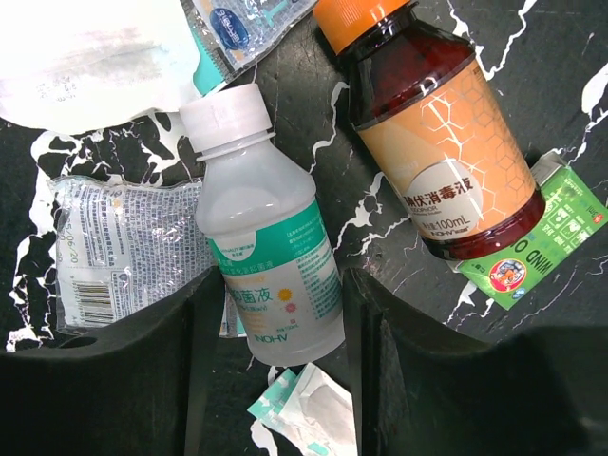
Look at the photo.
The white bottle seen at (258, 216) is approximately 4.0 cm in width.
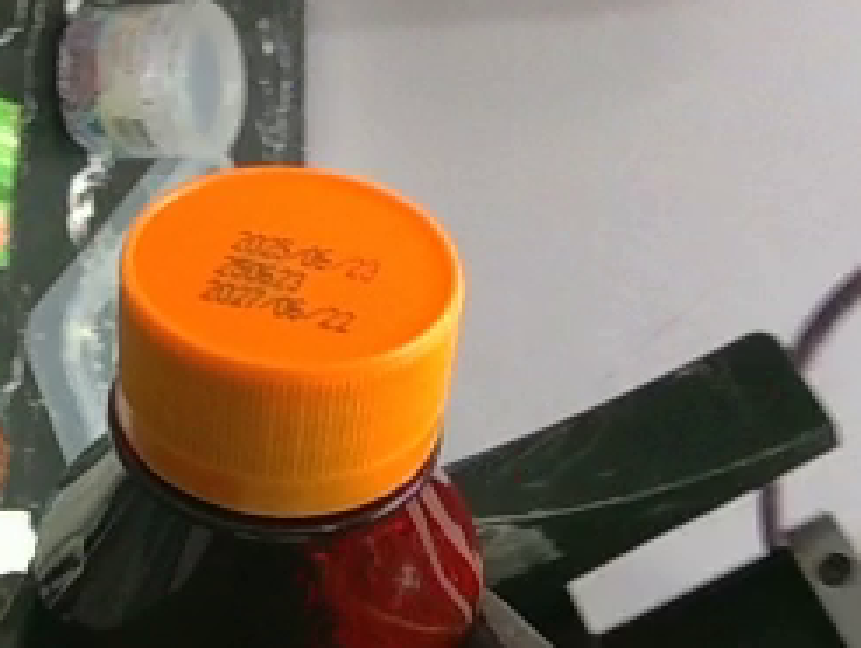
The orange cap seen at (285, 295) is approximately 2.6 cm in width.
